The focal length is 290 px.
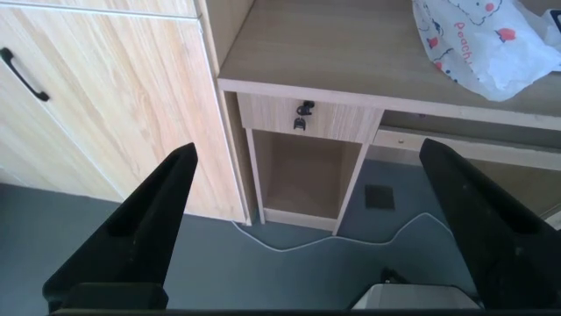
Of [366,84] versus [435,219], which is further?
[435,219]

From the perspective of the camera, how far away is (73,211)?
3.718ft

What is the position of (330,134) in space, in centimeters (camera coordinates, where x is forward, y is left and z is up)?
(65.5, -11.8, 6.0)

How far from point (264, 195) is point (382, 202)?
20.75 inches

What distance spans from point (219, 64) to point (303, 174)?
648mm

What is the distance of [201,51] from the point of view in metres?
0.506

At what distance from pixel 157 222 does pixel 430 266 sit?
1184 mm

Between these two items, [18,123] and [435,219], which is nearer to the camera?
[18,123]

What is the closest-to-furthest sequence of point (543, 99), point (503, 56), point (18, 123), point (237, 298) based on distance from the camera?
point (503, 56) → point (543, 99) → point (18, 123) → point (237, 298)

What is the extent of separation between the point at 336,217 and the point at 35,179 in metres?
1.096

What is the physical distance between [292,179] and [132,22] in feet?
2.485

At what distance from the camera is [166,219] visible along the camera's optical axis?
10.1 cm

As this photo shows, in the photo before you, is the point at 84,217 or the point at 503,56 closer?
the point at 503,56

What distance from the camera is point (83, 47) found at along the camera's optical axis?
540mm

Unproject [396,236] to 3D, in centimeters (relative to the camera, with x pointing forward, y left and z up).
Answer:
(111.9, -46.0, -29.1)

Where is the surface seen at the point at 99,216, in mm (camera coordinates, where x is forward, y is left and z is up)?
(1125, 692, -214)

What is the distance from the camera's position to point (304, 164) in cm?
115.2

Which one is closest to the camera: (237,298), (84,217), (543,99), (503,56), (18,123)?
(503,56)

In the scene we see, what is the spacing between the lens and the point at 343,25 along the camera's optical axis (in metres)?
0.708

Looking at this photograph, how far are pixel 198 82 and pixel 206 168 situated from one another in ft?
0.964

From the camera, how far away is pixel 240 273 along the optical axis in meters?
1.024

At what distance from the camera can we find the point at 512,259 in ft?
0.259

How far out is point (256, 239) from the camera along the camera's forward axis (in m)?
1.103
